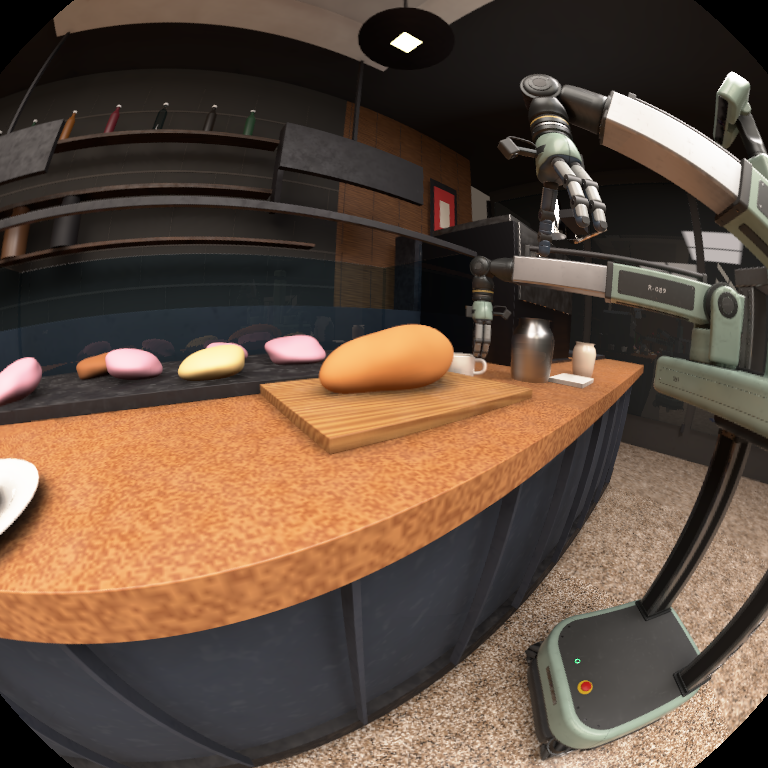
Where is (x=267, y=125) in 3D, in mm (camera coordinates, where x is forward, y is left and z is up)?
(1514, 875, 1942)

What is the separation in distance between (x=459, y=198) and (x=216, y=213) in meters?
2.496

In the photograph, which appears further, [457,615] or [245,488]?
[457,615]

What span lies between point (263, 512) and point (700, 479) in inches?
135.14

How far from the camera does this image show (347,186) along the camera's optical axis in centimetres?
203.1

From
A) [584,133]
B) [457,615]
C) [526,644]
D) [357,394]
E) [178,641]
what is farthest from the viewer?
[584,133]

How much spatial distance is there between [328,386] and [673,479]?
305.9cm

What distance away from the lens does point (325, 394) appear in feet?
1.727

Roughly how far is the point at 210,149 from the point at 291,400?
6.985 feet

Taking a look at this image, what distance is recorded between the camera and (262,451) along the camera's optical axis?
330 millimetres

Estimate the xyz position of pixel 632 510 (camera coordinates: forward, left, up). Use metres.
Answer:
(1.432, -1.737, -0.884)

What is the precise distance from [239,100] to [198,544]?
106.17 inches

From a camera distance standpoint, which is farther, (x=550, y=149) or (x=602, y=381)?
(x=602, y=381)

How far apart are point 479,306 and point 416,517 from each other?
2.139 ft

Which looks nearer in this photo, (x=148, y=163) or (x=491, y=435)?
(x=491, y=435)

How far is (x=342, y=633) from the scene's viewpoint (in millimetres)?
364

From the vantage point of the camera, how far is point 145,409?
1.453ft

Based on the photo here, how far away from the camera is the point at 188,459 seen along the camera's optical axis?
286 mm

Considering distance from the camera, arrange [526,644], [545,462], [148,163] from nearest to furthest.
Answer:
[545,462], [526,644], [148,163]

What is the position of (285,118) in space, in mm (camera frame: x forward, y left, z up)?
(1569, 766, 2064)

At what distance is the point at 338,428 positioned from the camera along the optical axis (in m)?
0.359

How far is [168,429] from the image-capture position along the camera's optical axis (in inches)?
14.35

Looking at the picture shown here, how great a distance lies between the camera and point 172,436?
13.47 inches
